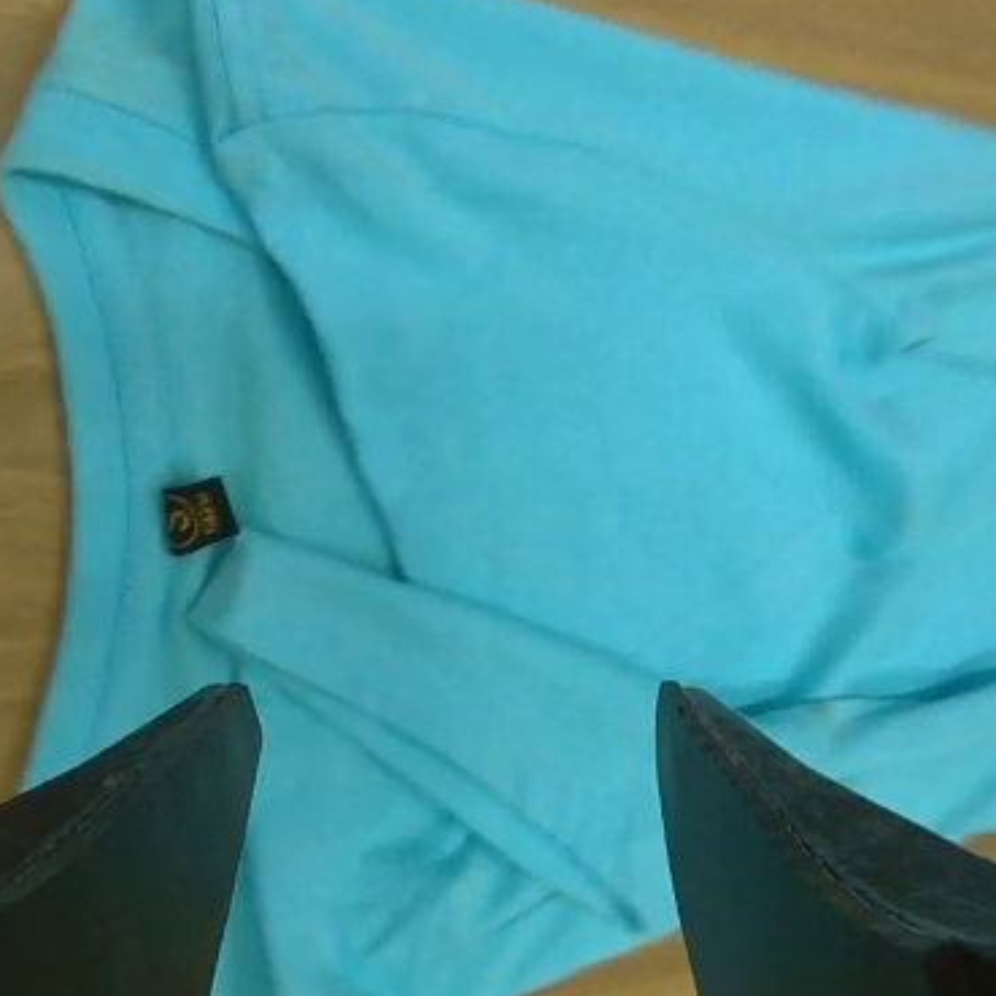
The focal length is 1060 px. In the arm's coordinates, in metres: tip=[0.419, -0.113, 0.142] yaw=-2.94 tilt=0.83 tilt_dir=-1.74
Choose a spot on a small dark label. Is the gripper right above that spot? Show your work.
Small dark label: at (198, 508)
Spot straight below the gripper: (290, 595)
Gap right in the picture: about -0.022 m
Gap up in the picture: about 0.023 m
Picture right, in the arm's axes = (cos(yaw), sin(yaw)) = (cos(-2.94), sin(-2.94)) = (-0.980, -0.200)
Picture up, in the arm's axes = (-sin(yaw), cos(yaw)) = (0.200, -0.980)
Move = gap right * picture right + gap up * picture up = -0.022 * (-0.980, -0.200) + 0.023 * (0.200, -0.980) = (0.026, -0.018) m
Target = tip + move = (0.419, -0.113) + (0.026, -0.018) = (0.445, -0.131) m
Distance to move = sqrt(0.026^2 + (-0.018)^2) = 0.032 m
Lined up (within 0.02 m)? 0.032 >= 0.02, so no
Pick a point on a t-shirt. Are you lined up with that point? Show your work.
T-shirt: at (592, 360)
Spot straight below the gripper: (290, 595)
Gap right in the picture: about 0.085 m
Gap up in the picture: about 0.060 m
Picture right, in the arm's axes = (cos(yaw), sin(yaw)) = (cos(-2.94), sin(-2.94)) = (-0.980, -0.200)
Picture up, in the arm's axes = (-sin(yaw), cos(yaw)) = (0.200, -0.980)
Move = gap right * picture right + gap up * picture up = 0.085 * (-0.980, -0.200) + 0.060 * (0.200, -0.980) = (-0.071, -0.076) m
Target = tip + move = (0.419, -0.113) + (-0.071, -0.076) = (0.348, -0.189) m
Distance to move = sqrt((-0.071)^2 + (-0.076)^2) = 0.104 m
Lined up (within 0.02 m)? 0.104 >= 0.02, so no
